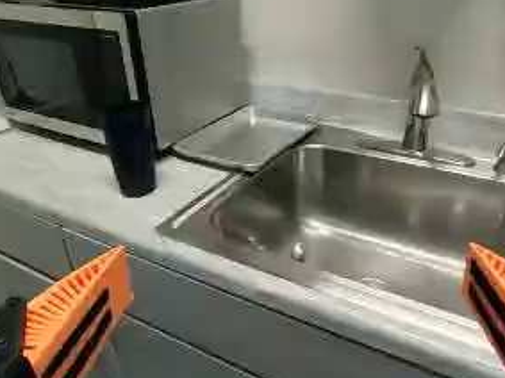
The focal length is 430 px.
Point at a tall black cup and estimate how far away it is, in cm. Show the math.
Position in the image: (127, 123)
Opposite edges: (122, 103), (143, 195)
Size in pixels = sqrt((143 - 122)^2 + (195 - 103)^2) = 94 px
Real size ≈ 17.6 cm
Distance = focal length * real size / size in pixels = 430 * 17.6 / 94 = 80.5 cm
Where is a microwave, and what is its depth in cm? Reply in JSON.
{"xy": [68, 63], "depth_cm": 89.6}
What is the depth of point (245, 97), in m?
1.186
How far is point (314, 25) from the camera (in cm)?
107.0
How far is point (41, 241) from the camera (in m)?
0.852
